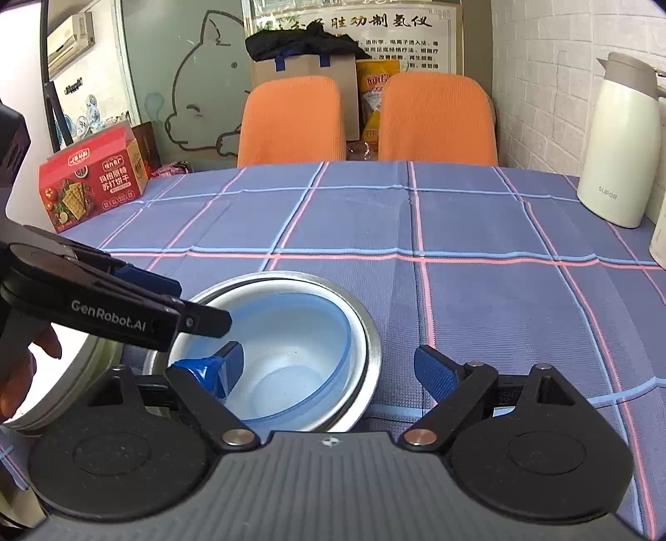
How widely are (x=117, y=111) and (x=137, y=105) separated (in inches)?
7.97

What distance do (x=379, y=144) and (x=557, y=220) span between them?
2.120 ft

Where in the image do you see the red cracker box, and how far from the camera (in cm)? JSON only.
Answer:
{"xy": [94, 177], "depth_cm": 45.2}

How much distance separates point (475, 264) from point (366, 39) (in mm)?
1231

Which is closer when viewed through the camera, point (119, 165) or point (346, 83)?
point (119, 165)

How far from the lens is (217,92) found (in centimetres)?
130.9

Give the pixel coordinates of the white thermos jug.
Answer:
(620, 153)

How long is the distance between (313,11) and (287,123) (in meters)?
0.669

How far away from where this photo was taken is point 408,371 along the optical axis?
19.4cm

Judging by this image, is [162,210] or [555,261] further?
[162,210]

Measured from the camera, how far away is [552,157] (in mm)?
650

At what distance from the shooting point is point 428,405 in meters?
0.171

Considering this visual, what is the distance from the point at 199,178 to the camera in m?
0.546

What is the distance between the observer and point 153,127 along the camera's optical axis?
57.56 inches

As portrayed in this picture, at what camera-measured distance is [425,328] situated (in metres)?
0.222

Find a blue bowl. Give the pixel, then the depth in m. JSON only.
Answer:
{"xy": [291, 357], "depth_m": 0.180}

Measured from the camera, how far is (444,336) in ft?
0.700

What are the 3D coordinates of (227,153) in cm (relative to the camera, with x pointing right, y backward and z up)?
(-55.5, -152.3, 63.4)

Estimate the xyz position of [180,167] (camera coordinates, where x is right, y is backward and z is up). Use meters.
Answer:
(-0.799, -1.442, 0.552)

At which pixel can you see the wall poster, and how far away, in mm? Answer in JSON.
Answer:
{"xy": [374, 25], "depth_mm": 984}

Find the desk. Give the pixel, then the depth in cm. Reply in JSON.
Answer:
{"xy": [478, 300], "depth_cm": 23.8}

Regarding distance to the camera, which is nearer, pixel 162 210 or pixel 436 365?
pixel 436 365

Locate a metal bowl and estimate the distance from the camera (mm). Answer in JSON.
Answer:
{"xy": [366, 333], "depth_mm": 149}
